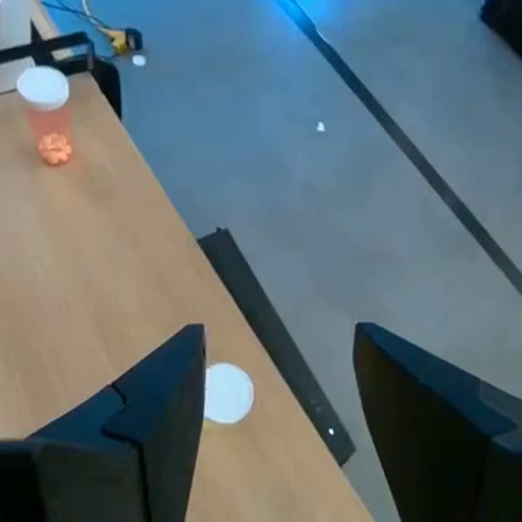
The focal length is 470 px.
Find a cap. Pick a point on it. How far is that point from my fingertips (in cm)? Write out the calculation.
Where the fingertips would meet: at (287, 341), depth ~ 10.9 cm
Cap: at (41, 80), depth ~ 25.9 cm
Forward = object depth - fingertip depth = 25.9 - 10.9 = 15.0 cm
Right of the fingertips ~ -12.2 cm
Down from the fingertips ~ -11.9 cm
Total distance = sqrt(forward**2 + right**2 + down**2) = sqrt(15.0**2 + (-12.2)**2 + (-11.9)**2) = 22.7 cm
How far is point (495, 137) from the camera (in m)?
1.99
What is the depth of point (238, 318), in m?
0.29
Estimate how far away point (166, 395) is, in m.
0.07
